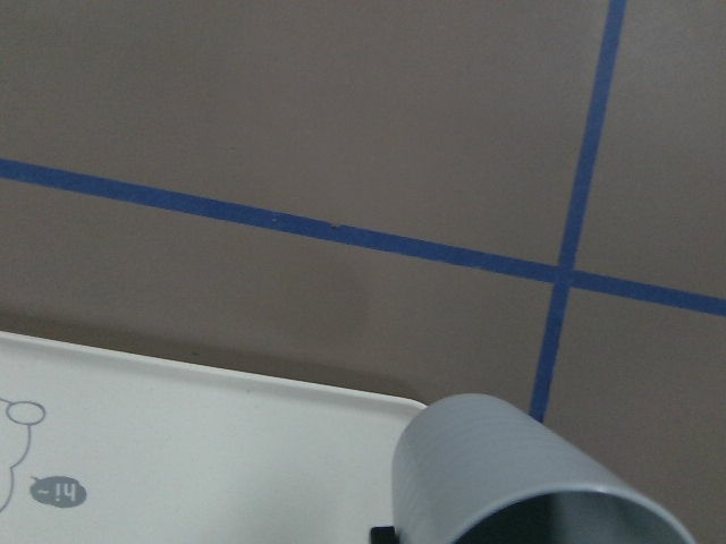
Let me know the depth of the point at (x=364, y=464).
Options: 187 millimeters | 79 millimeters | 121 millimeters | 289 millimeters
289 millimeters
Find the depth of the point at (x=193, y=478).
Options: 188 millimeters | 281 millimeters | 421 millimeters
281 millimeters
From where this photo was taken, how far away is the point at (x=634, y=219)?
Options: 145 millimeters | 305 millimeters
305 millimeters
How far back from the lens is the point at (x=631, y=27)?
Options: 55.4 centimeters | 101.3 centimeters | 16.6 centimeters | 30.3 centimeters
30.3 centimeters
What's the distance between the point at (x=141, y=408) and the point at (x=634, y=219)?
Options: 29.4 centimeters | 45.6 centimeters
29.4 centimeters
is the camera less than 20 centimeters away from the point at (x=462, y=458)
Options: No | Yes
Yes
